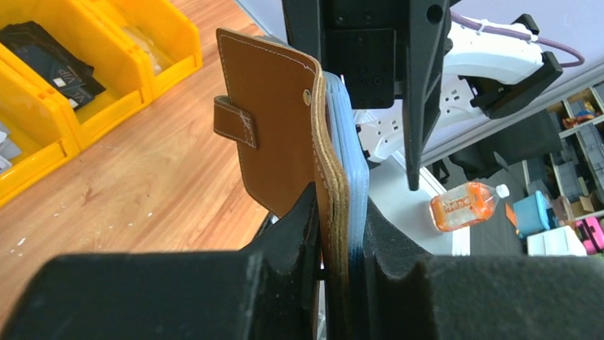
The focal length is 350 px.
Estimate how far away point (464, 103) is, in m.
0.52
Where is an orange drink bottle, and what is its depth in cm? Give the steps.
Position in the image: (463, 207)
Endpoints: (432, 216), (509, 190)
Span in the image = √((509 − 432)² + (216 − 190)²) = 81 px
True span ≈ 20.2 cm
Distance from the camera = focal length × true span ÷ span in the image = 350 × 20.2 ÷ 81 = 87.3 cm
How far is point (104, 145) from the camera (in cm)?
44.9
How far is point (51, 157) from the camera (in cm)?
37.0
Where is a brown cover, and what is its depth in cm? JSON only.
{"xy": [271, 114], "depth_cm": 16.2}
